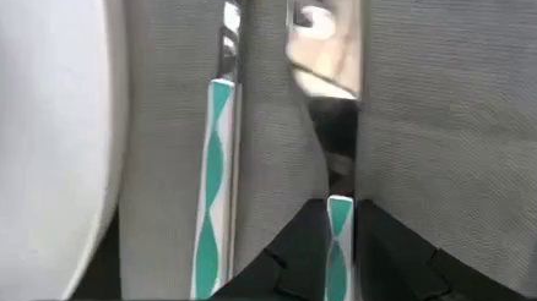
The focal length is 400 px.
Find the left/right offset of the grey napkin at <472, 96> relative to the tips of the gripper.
Right 23 millimeters
